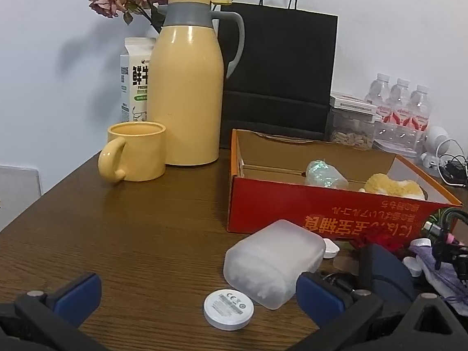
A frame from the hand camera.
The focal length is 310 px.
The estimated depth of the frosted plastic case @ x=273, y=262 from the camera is 25cm.
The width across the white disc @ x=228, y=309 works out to 4cm.
